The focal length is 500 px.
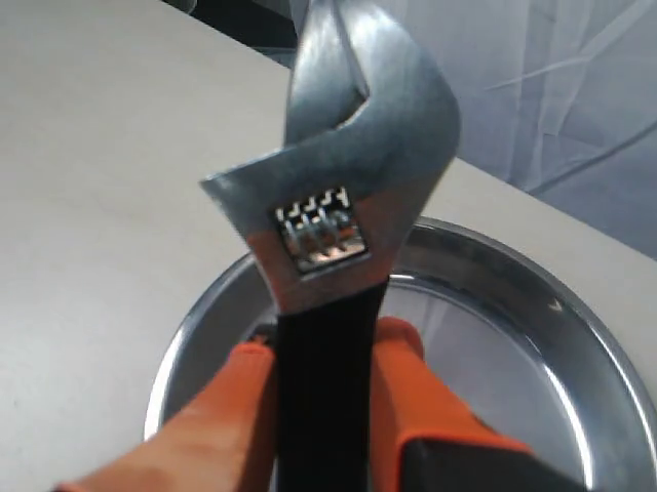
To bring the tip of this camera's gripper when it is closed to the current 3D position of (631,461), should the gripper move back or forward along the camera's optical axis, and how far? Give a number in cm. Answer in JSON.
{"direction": "forward", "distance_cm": 10.8}

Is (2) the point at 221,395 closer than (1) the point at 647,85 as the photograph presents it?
Yes

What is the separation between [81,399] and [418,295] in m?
0.198

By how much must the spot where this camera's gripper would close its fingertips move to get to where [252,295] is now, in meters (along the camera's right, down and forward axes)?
(-0.044, 0.009, 0.177)

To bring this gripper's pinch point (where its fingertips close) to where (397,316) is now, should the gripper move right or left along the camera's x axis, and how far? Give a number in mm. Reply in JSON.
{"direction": "right", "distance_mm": 43}

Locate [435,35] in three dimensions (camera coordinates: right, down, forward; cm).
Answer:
(9.6, -16.9, 45.0)

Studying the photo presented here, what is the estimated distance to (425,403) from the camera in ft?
0.269

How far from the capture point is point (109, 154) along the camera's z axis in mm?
401

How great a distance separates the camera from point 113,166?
0.391 meters

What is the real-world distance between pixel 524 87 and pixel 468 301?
210 mm

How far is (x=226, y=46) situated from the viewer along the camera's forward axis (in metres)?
0.508

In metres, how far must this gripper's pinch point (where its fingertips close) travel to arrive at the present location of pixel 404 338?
0.023

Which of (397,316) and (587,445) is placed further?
(397,316)

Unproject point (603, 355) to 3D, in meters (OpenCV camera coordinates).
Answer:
(0.138, 0.065, 0.256)

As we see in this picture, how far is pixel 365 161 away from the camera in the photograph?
0.094 m

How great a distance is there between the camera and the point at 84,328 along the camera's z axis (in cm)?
30.0

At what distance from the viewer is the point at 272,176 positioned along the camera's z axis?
0.303ft

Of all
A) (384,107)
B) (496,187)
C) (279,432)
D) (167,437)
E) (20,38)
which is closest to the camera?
(167,437)

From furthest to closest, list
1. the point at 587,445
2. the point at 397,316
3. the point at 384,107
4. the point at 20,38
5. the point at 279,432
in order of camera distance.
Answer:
the point at 20,38 → the point at 397,316 → the point at 587,445 → the point at 279,432 → the point at 384,107

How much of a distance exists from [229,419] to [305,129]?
51mm

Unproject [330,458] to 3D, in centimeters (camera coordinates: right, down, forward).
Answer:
(0.1, 5.2, 11.4)

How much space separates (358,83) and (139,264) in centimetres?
27.6

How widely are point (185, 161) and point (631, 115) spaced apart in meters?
0.337

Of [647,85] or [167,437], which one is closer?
[167,437]

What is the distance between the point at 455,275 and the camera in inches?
12.28

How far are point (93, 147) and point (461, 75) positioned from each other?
0.317 meters

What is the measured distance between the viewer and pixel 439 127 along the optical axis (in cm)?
9.5
